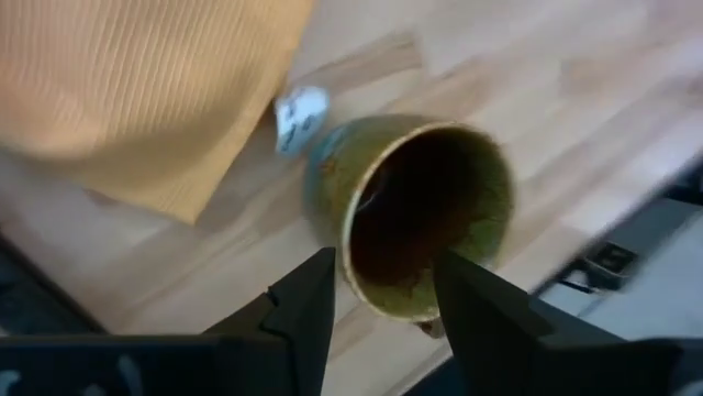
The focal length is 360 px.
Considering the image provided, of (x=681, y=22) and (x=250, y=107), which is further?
(x=681, y=22)

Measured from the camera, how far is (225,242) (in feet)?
0.826

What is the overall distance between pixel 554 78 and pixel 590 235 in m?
0.226

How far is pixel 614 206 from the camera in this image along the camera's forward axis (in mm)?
456

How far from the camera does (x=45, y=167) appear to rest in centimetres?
17.5

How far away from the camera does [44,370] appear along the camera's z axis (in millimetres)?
35

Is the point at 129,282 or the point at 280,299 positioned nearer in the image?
the point at 280,299

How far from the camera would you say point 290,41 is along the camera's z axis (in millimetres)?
208

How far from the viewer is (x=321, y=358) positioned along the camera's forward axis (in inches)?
3.27

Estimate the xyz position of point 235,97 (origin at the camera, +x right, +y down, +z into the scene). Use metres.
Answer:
(-0.069, -0.059, 0.206)

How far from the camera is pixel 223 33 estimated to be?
0.190m

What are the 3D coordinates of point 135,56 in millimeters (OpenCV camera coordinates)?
(-108, -71, 174)

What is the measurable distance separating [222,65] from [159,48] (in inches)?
1.21

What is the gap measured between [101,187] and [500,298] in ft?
0.699

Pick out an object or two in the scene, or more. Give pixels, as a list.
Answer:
- mug [423, 215]

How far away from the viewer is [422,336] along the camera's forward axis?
37.3cm

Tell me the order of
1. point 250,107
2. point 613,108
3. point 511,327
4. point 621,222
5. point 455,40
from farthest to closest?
point 621,222 > point 613,108 > point 455,40 > point 250,107 > point 511,327

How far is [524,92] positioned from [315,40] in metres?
0.207
